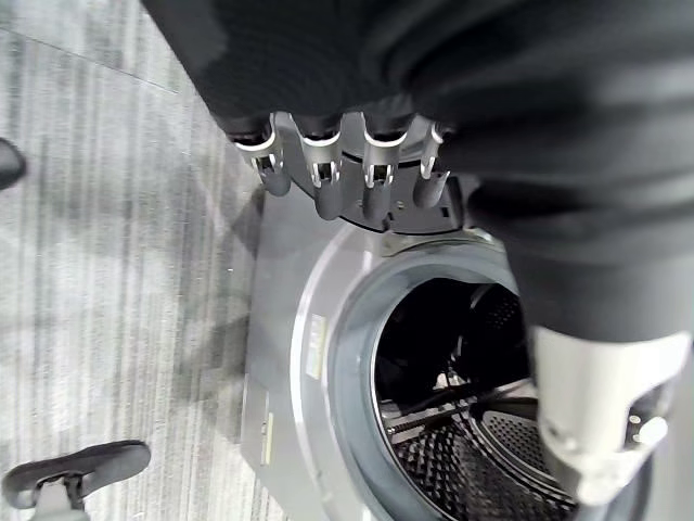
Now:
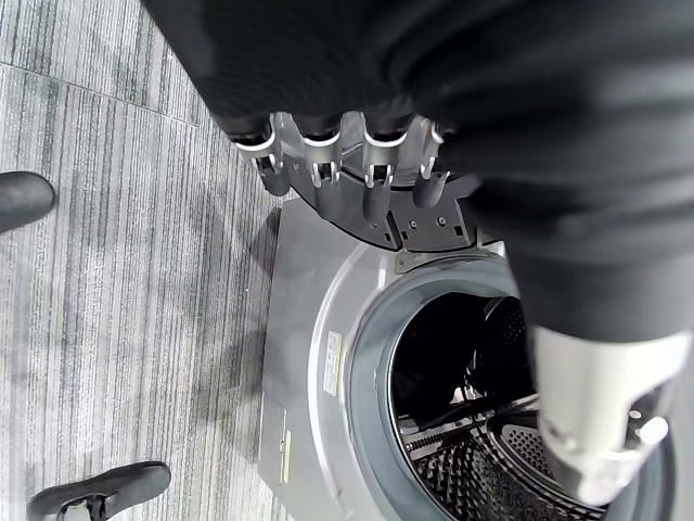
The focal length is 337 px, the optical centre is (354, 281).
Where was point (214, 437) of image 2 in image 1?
[195, 418]
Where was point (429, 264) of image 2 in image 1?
[416, 247]
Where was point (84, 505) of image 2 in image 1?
[60, 482]
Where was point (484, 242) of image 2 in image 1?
[470, 226]
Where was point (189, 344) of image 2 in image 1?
[169, 323]
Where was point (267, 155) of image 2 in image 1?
on the gripper
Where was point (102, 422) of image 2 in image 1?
[78, 401]
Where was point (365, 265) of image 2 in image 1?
[351, 247]
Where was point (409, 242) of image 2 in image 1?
[395, 224]
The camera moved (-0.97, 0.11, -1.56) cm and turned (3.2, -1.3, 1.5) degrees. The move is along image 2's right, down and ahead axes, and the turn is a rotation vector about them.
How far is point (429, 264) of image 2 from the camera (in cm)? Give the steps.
Same point in image 1: (416, 247)
Lens distortion: small
Corrected for the turn = (416, 247) rotated by (-3.2, 1.3, -1.5) degrees = (423, 264)
Shift in x = 423 − 429 = -6 px, too small to triangulate
Depth by eye ≈ 37.7 cm
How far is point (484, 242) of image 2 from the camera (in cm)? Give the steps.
Same point in image 1: (470, 226)
Lens distortion: small
Corrected for the turn = (470, 226) rotated by (-3.2, 1.3, -1.5) degrees = (476, 242)
Shift in x = 476 − 484 = -8 px, too small to triangulate
Depth by eye ≈ 30.4 cm
